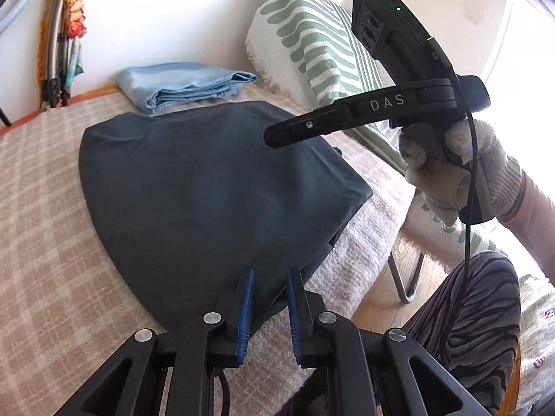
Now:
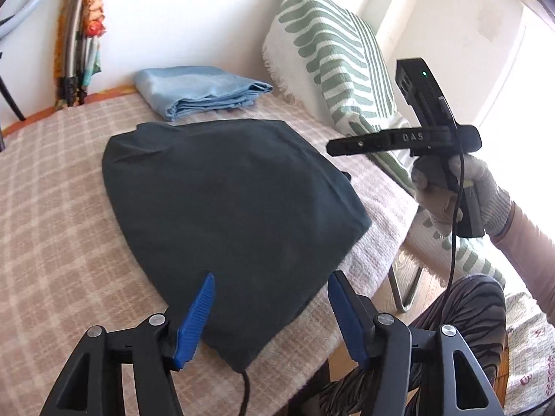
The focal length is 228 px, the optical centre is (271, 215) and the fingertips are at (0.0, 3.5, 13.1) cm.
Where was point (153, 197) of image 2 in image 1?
[125, 183]
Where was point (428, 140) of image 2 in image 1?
[413, 104]
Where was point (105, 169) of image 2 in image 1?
[80, 160]
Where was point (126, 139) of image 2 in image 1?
[101, 129]
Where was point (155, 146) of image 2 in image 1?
[131, 134]
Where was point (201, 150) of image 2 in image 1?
[177, 134]
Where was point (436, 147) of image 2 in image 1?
[429, 112]
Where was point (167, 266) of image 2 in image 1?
[137, 254]
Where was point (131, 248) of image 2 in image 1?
[100, 237]
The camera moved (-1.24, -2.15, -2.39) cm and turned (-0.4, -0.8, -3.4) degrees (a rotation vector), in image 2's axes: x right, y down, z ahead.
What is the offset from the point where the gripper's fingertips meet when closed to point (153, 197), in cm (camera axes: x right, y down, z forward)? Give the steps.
Match in image 1: (125, 183)
Lens distortion: too large to triangulate
Estimated depth: about 20.2 cm
Right of the camera: about -11.6 cm
Down from the camera: about -1.7 cm
From the fingertips = (right, down, depth) - fingertips = (-11.6, -1.7, 20.2) - (0.0, 3.5, 13.1) = (-11.6, -5.2, 7.1) cm
If I closed now, would that point be between the fingertips? no
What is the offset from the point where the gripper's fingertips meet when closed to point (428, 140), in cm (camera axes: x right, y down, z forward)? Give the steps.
Match in image 1: (413, 104)
Lens distortion: too large to triangulate
Estimated depth: about 16.7 cm
Right of the camera: about 14.5 cm
Down from the camera: about -6.9 cm
From the fingertips = (right, down, depth) - fingertips = (14.5, -6.9, 16.7) - (0.0, 3.5, 13.1) = (14.5, -10.4, 3.6) cm
If I closed now, would that point be between the fingertips? no
